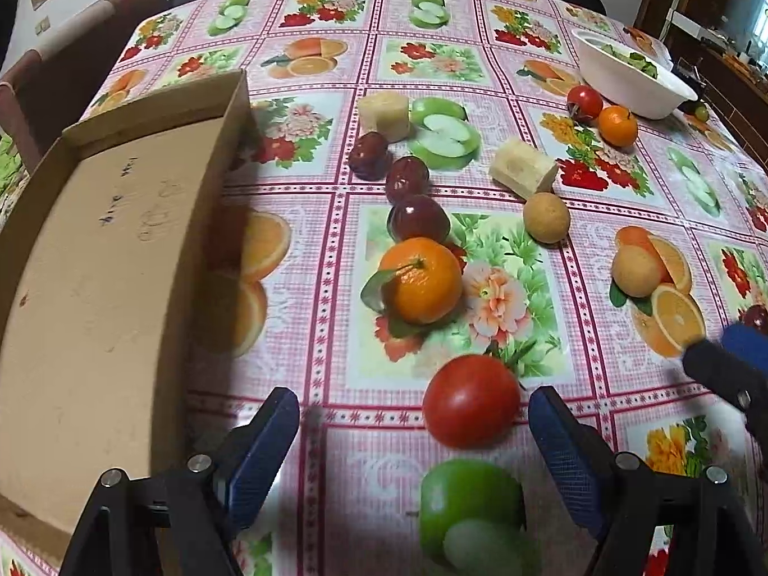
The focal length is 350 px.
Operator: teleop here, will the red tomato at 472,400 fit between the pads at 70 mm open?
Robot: yes
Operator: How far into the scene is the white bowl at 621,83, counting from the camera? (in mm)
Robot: 233
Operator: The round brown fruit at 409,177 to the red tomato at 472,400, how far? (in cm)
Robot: 11.5
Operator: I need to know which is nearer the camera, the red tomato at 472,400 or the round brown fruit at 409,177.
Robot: red tomato
